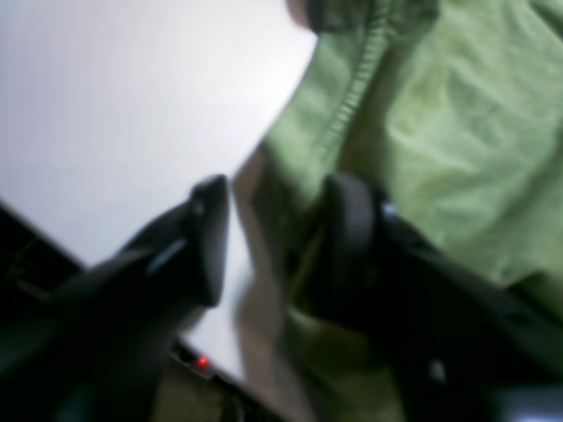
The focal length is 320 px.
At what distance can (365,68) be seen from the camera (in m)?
0.13

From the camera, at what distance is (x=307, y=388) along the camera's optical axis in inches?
4.29

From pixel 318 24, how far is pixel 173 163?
9.0 cm

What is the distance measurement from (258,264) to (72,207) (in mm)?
67

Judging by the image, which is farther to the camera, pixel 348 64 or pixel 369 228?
pixel 348 64

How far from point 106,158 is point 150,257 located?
0.06 m

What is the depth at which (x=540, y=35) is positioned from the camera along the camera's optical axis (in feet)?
0.52

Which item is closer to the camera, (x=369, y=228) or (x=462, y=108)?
(x=369, y=228)

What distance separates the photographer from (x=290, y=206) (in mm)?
120

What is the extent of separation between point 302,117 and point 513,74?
4.12 inches

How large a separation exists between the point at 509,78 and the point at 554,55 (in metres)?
0.04

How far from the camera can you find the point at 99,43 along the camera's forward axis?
0.398ft

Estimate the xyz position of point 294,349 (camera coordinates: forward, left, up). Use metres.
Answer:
(0.110, -0.004, -0.048)

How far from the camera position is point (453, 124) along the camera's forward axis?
13.6cm

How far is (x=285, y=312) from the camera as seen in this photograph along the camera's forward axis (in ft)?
0.37

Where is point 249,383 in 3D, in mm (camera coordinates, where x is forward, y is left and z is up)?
(110, 11, -60)

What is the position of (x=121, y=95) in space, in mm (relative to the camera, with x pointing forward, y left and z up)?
(119, 60, 43)

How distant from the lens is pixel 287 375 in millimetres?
111

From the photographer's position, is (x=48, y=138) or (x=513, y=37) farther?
(x=513, y=37)

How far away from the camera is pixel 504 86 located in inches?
5.72

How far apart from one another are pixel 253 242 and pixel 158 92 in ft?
0.22
